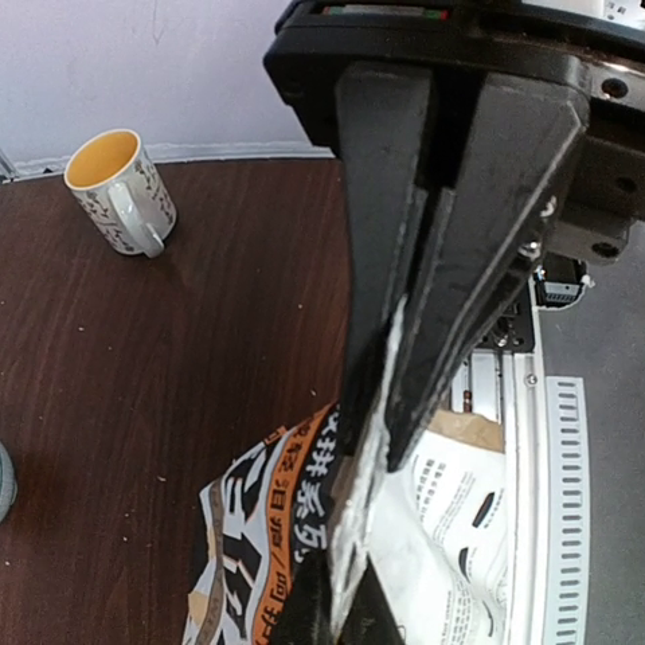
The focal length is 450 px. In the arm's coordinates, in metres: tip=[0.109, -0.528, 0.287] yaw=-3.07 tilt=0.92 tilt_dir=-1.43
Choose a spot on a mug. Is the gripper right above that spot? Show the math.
Mug: pixel (141, 207)
Going straight down, the gripper lands at: (363, 561)
Gap right in the image ≈ -0.214 m
Gap up in the image ≈ 0.313 m
Image right, in the arm's axes = (cos(yaw), sin(yaw)) = (cos(-3.07), sin(-3.07)) = (-0.997, -0.072)
Image up, in the arm's axes = (-sin(yaw), cos(yaw)) = (0.072, -0.997)
Move = gap right * image right + gap up * image up = -0.214 * (-0.997, -0.072) + 0.313 * (0.072, -0.997) = (0.236, -0.297) m
Goal = tip + move = (0.109, -0.528) + (0.236, -0.297) = (0.345, -0.825) m
Distance to move = sqrt(0.236^2 + (-0.297)^2) = 0.379 m
Lined up (within 0.02 m)? 0.379 >= 0.02, so no
